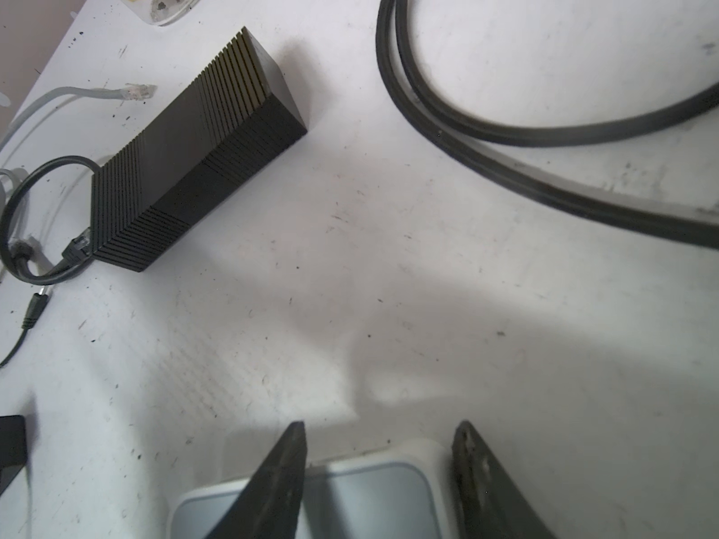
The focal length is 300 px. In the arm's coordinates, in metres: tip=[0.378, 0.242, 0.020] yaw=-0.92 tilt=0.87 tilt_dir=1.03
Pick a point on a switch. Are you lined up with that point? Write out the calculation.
Switch: pixel (371, 494)
Where the gripper would land if lowered vertically: (396, 430)
Gap right in the picture ≈ 0.000 m
Gap up in the picture ≈ -0.013 m
Picture right, in the arm's axes = (cos(yaw), sin(yaw)) = (cos(-0.92), sin(-0.92)) = (0.606, -0.796)
Picture up, in the arm's axes = (-sin(yaw), cos(yaw)) = (0.796, 0.606)
Move = gap right · picture right + gap up · picture up = 0.000 · (0.606, -0.796) + (-0.013) · (0.796, 0.606) = (-0.010, -0.008) m
Goal = tip + move = (0.378, 0.242) + (-0.010, -0.008) = (0.368, 0.234) m
Distance to move = √((-0.010)² + (-0.008)²) = 0.013 m
Lined up (within 0.02 m)? 0.013 < 0.02, so yes
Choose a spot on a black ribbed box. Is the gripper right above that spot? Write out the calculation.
Black ribbed box: pixel (194, 154)
Where the gripper would land if lowered vertically: (396, 430)
Gap right in the picture ≈ -0.102 m
Gap up in the picture ≈ 0.122 m
Picture right, in the arm's axes = (cos(yaw), sin(yaw)) = (cos(-0.92), sin(-0.92)) = (0.606, -0.796)
Picture up, in the arm's axes = (-sin(yaw), cos(yaw)) = (0.796, 0.606)
Move = gap right · picture right + gap up · picture up = -0.102 · (0.606, -0.796) + 0.122 · (0.796, 0.606) = (0.035, 0.155) m
Goal = tip + move = (0.378, 0.242) + (0.035, 0.155) = (0.413, 0.397) m
Distance to move = √(0.035² + 0.155²) = 0.159 m
Lined up (within 0.02 m)? 0.159 ≥ 0.02, so no
